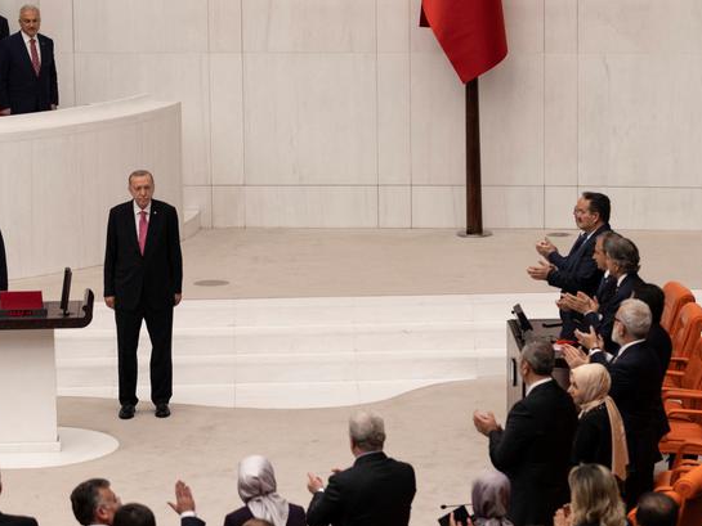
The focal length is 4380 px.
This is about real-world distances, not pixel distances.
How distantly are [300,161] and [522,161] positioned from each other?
1.99 m

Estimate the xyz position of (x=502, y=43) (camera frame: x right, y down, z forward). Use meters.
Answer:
(1.31, -1.90, 37.70)

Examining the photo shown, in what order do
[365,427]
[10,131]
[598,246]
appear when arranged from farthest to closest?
[10,131] → [598,246] → [365,427]

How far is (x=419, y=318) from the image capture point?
31805mm

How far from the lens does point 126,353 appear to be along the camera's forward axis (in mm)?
27945

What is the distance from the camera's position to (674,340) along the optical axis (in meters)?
26.3

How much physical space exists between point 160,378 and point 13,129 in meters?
5.87

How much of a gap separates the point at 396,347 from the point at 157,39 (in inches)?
323

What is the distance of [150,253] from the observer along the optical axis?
2750 centimetres

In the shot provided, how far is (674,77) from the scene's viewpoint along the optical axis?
1512 inches

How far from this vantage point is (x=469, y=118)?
3783 centimetres

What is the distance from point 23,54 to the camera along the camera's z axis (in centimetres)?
3640

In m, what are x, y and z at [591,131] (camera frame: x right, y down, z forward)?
(2.13, -1.16, 38.72)

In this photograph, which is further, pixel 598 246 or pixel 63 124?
pixel 63 124

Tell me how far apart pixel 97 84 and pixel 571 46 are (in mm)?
4204

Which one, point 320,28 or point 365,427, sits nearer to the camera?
point 365,427

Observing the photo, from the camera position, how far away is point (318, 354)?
3079cm

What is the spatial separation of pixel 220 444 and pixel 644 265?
902 cm

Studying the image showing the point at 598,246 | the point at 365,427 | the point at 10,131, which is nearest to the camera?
the point at 365,427

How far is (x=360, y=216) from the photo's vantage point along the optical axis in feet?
129

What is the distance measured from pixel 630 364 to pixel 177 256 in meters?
7.38

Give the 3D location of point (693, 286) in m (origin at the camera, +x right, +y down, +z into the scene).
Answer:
(2.63, 0.18, 33.54)

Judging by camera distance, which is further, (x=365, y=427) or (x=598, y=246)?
(x=598, y=246)
